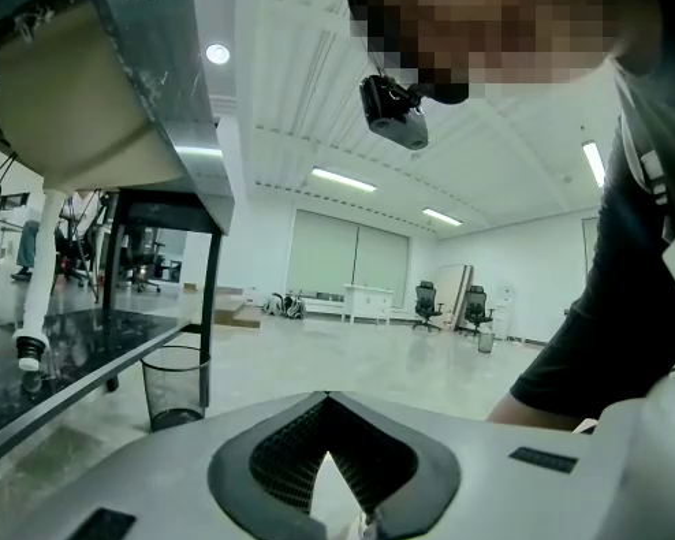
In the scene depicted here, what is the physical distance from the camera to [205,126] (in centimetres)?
32.3

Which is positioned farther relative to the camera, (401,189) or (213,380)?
(401,189)

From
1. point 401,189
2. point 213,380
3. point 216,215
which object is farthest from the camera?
point 401,189

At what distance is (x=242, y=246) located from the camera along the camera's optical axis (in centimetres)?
437.4

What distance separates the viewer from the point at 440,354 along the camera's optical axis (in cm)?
210.5

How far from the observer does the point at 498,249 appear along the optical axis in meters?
4.388

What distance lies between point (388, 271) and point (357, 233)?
138.9 centimetres

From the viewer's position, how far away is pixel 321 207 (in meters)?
5.166

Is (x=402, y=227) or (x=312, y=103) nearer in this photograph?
(x=312, y=103)

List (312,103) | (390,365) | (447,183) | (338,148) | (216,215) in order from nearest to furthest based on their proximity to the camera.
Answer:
1. (216,215)
2. (390,365)
3. (312,103)
4. (338,148)
5. (447,183)

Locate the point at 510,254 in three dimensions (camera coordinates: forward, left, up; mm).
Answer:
(4077, -4008, 428)

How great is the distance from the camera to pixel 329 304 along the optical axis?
16.548 feet

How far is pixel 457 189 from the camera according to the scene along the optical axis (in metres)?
3.737

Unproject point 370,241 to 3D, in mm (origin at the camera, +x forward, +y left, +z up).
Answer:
(5637, -917, 792)

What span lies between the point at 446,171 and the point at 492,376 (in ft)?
10.792

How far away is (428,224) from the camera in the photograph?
19.179 ft

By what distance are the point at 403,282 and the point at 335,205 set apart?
2.892 meters

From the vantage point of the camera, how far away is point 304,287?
4964mm

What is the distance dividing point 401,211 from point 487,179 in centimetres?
233.5

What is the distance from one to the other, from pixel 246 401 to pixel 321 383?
46.5cm

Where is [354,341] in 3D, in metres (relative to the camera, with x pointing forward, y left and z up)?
(2.431, -0.217, -0.871)

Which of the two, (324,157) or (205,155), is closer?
(205,155)

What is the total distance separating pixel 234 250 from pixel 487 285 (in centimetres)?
599.4
